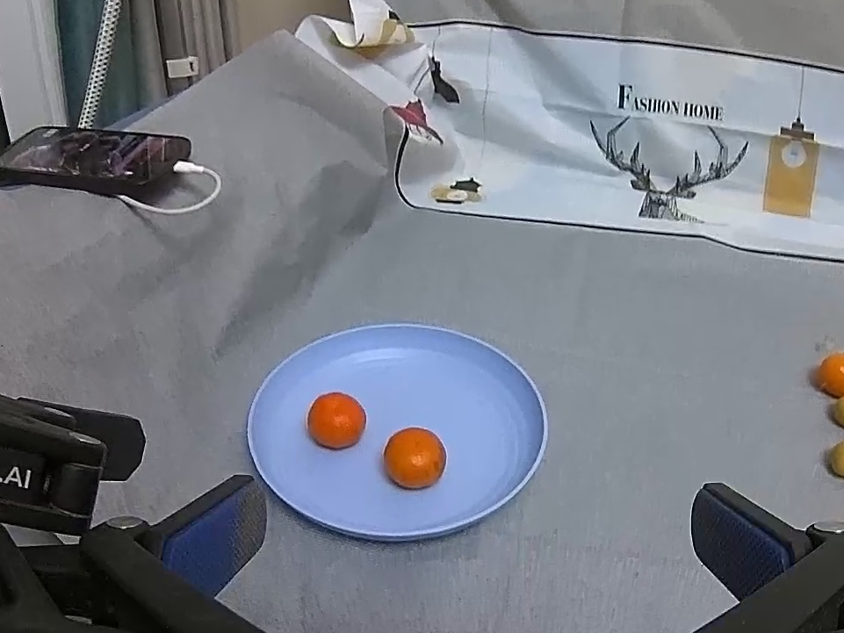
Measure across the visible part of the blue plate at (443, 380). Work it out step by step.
Actual span ≈ 19.7 cm
Edges: (248, 432), (546, 432)
Span in the image = 546 - 248 = 298 px
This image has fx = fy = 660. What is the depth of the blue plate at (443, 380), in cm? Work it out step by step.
Distance from the camera = focal length · actual span / span in the image = 660 · 19.7 / 298 = 43.6 cm
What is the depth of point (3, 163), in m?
0.395
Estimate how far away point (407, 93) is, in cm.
70.2
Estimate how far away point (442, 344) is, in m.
0.500
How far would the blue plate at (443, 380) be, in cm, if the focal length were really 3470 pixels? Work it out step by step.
Distance from the camera = focal length · actual span / span in the image = 3470 · 19.7 / 298 = 229.4 cm
